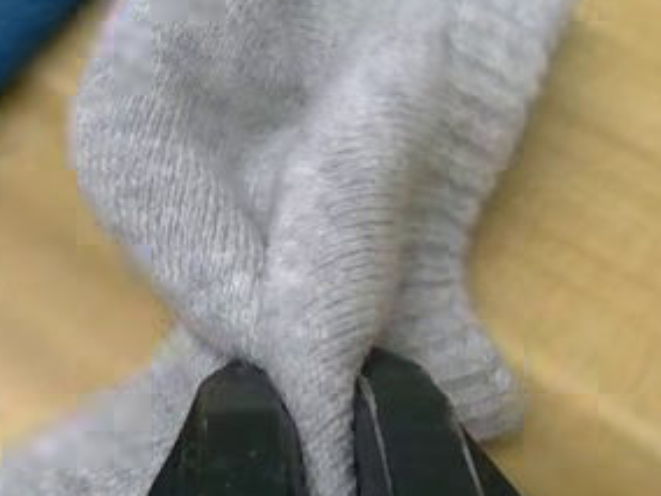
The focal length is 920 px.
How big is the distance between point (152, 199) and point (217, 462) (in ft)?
0.119

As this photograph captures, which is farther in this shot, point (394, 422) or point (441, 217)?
point (441, 217)

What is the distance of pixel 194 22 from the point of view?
4.20 inches

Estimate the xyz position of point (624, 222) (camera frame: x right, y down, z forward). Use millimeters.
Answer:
(42, -4, 136)

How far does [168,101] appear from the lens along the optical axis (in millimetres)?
102

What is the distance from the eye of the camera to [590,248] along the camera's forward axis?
0.134 meters

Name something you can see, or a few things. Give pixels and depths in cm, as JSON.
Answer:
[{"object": "limp grey sock", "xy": [294, 164], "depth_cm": 10.2}]

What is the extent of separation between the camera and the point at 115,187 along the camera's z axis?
0.100 meters

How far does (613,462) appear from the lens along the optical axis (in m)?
0.122

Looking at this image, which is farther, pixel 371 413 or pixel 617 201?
pixel 617 201

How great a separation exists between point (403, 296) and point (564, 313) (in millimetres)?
34

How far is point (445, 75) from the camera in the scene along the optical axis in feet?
0.365

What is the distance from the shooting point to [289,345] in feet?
0.285

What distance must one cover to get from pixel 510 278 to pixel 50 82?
0.080 meters

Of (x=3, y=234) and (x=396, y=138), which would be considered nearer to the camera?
(x=396, y=138)

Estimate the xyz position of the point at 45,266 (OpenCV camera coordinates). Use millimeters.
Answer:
(-44, 3, 136)

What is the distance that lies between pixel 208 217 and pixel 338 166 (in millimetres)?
15

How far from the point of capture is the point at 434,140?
110 millimetres
